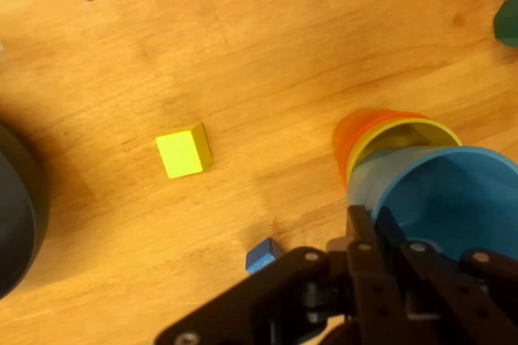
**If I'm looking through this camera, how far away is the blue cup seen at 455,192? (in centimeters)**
20.7 cm

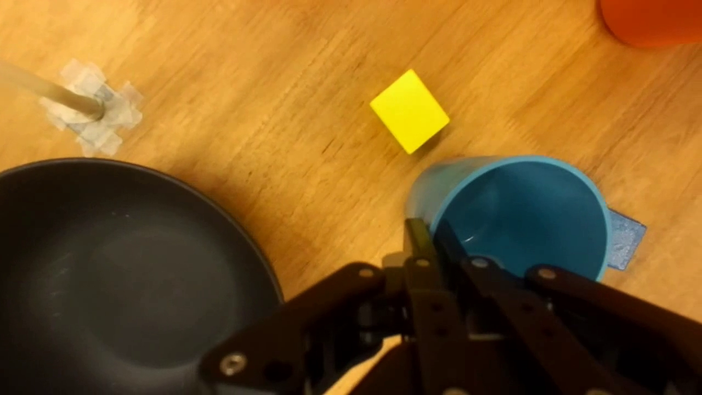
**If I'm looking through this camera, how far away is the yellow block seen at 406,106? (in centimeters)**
20.8 cm

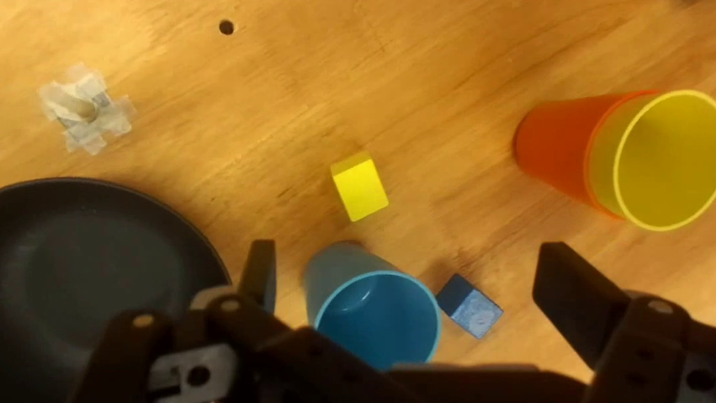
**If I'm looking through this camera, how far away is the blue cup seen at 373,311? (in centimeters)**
34.7 cm

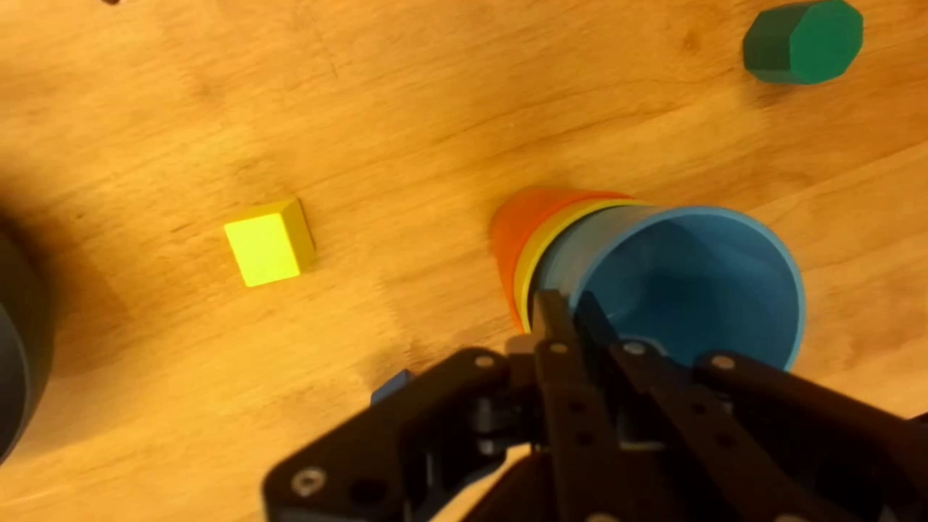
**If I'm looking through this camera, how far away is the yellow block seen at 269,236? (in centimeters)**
26.3 cm

